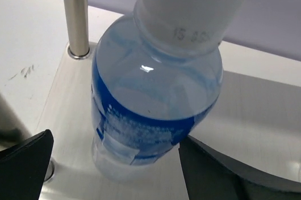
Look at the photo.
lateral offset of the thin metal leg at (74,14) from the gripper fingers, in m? 0.048 left
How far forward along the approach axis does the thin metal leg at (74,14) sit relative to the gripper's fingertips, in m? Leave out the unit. 0.148
